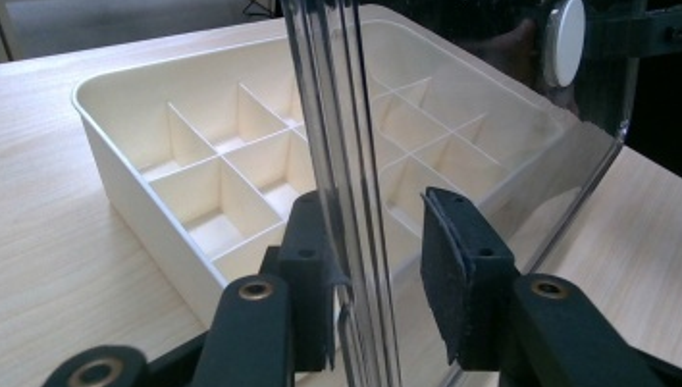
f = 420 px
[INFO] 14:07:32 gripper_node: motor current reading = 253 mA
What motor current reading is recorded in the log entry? 253 mA
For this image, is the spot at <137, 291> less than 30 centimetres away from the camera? yes
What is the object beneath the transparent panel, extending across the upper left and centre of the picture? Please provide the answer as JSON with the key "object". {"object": "cream-coloured box divided into compartments"}
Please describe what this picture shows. The picture shows a dark gripper with its jaws on either side of the edge of a clear panel, with a cream-coloured compartmented box resting on a light wood-grain surface behind it.
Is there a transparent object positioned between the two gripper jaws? Yes, there is.
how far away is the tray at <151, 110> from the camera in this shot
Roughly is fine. 27 centimetres
